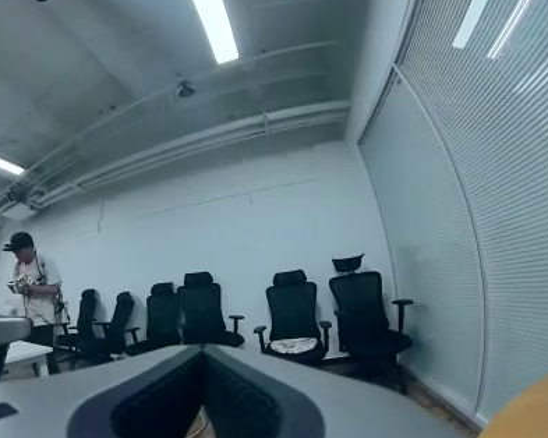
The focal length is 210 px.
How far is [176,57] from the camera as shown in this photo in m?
2.120

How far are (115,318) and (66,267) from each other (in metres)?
1.598

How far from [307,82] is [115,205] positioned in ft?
10.753

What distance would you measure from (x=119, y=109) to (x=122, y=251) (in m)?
2.156

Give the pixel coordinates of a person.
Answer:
[31,286]

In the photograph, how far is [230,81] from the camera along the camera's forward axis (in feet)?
8.052

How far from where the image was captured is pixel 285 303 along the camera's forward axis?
2.056 m

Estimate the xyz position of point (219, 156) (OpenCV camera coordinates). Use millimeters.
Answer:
(-700, -854, 2774)

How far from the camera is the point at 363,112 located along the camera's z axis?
210.9cm

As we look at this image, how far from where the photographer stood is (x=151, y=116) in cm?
228.3

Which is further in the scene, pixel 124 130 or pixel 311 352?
pixel 124 130

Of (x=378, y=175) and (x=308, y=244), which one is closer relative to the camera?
(x=378, y=175)

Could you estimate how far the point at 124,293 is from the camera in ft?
7.162

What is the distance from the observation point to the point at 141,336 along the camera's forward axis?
2.098 m

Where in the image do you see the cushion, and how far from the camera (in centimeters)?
[296, 348], 155.7 centimeters

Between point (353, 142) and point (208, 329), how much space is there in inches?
104.00

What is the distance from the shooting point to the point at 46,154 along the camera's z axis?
91.35 inches

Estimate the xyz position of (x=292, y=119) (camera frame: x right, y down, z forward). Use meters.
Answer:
(0.237, -1.107, 2.360)
